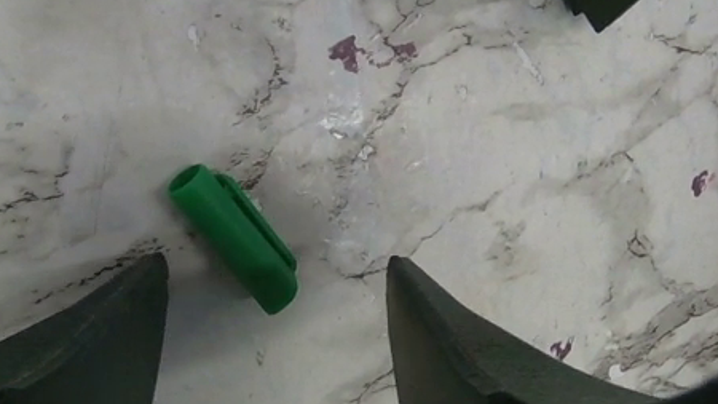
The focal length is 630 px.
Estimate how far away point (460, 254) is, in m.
0.19
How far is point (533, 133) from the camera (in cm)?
18.7
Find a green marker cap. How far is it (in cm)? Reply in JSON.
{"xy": [236, 237], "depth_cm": 14.5}
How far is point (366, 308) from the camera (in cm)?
18.0
